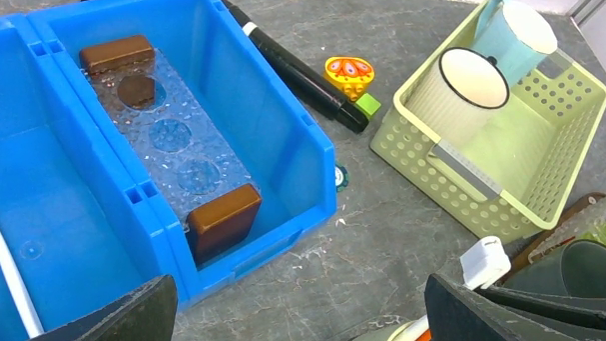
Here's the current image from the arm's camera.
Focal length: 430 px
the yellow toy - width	54 mm.
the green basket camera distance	612 mm.
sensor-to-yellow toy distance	505 mm.
